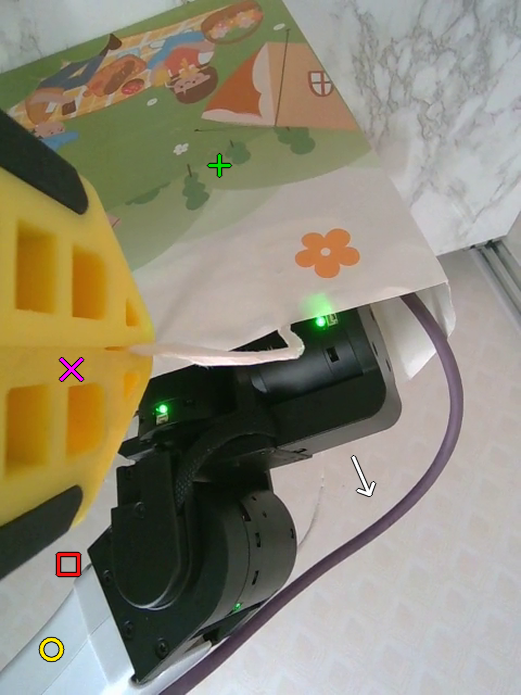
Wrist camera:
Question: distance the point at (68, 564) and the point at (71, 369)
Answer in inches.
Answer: 26.9

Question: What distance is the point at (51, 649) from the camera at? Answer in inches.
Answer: 7.5

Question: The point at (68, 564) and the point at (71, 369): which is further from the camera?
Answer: point at (68, 564)

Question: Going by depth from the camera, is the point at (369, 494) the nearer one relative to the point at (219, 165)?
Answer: No.

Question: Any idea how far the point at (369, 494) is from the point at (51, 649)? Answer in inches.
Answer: 19.1

